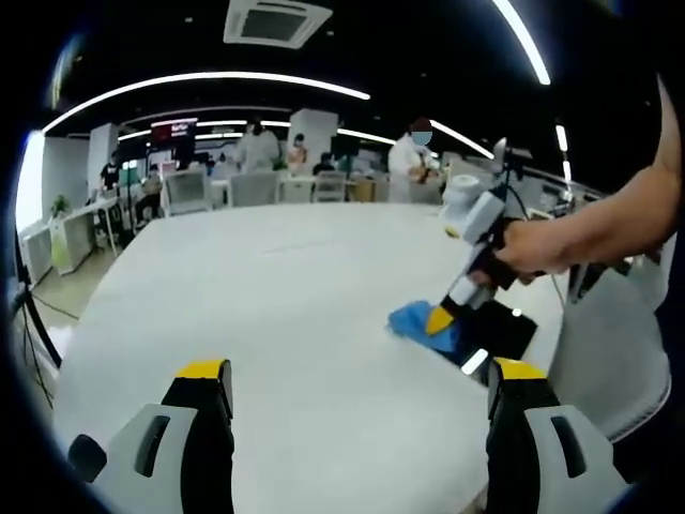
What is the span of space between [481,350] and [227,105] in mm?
5552

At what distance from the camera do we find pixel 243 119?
12.814ft

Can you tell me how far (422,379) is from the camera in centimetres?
22.7

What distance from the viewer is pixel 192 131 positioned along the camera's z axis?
1.871 meters

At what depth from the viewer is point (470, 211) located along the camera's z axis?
0.769ft

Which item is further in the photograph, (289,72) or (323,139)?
(323,139)

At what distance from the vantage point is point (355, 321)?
322mm

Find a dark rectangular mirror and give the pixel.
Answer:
(501, 330)

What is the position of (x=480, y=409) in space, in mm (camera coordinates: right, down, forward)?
(138, 164, 181)

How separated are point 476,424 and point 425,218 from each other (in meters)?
1.055

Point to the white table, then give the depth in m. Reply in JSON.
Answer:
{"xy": [278, 311], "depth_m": 0.325}

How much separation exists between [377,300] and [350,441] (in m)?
0.249

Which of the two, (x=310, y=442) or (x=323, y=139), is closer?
(x=310, y=442)

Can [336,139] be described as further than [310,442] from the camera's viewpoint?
Yes

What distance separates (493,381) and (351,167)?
4773 millimetres

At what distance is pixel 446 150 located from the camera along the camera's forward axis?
485.9 cm

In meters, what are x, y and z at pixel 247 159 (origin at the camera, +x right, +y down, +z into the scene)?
(-1.160, -1.098, 2.103)

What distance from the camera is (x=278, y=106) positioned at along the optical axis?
3.984 metres

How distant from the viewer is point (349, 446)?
0.489 feet

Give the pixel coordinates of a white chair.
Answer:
[604,344]
